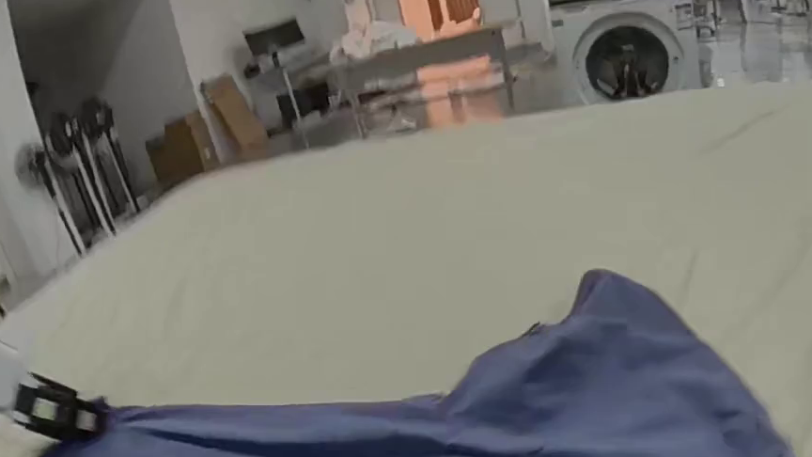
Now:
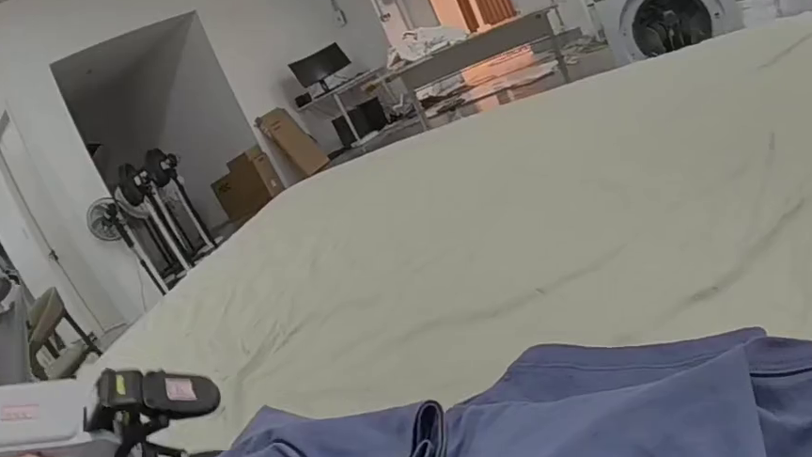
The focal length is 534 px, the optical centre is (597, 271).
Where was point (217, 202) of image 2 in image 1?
[148, 162]
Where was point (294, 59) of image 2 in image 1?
[250, 28]
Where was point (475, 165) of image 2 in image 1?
[368, 211]
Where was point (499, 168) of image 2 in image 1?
[390, 225]
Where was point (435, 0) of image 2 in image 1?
out of view
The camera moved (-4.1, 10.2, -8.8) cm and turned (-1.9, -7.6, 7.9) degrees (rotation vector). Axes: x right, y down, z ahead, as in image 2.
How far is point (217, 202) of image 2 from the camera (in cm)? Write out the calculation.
In image 1: (148, 162)
Lens distortion: too large to triangulate
Depth ≈ 533.8 cm
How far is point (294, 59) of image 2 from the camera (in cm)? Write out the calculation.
In image 1: (250, 28)
Lens distortion: too large to triangulate
Depth ≈ 552.1 cm
